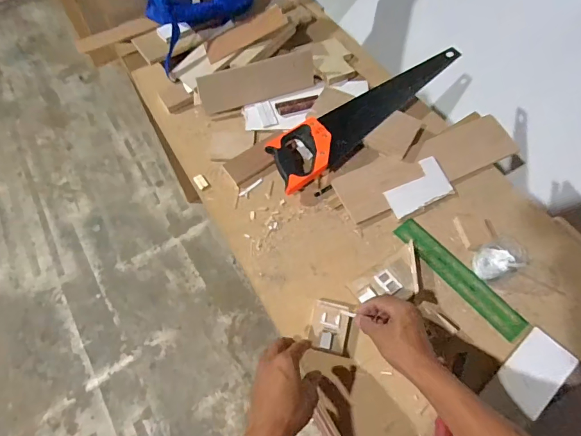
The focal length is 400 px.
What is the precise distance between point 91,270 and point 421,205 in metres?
1.419

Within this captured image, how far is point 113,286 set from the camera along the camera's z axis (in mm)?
1615

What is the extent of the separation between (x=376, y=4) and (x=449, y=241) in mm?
1041

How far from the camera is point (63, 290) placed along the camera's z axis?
5.275ft

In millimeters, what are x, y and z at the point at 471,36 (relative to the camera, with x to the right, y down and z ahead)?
(567, -569, 1241)

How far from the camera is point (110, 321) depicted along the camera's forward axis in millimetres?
1538

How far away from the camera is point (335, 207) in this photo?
0.772 metres

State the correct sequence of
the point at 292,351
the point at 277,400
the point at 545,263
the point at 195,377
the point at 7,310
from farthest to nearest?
the point at 7,310, the point at 195,377, the point at 545,263, the point at 292,351, the point at 277,400

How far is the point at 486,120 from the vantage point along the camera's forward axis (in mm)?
858

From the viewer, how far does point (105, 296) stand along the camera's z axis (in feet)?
5.231

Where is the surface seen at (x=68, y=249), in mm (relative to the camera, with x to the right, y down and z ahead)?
(-951, 136, 1692)

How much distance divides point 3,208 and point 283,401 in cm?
188.0

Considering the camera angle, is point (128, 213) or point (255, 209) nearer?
point (255, 209)

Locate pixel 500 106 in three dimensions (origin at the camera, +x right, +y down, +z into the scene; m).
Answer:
(0.655, -0.349, 1.233)

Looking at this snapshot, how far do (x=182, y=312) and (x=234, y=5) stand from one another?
1.089 m

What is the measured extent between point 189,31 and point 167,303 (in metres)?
1.034

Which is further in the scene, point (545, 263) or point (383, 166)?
point (383, 166)

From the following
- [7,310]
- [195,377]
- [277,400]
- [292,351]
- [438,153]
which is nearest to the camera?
[277,400]

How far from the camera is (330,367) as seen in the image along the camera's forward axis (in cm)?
63.1

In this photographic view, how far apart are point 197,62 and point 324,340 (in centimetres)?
67.9

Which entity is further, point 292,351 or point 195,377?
point 195,377

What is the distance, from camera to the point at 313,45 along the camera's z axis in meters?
0.983

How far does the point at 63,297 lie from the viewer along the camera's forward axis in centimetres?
159.1
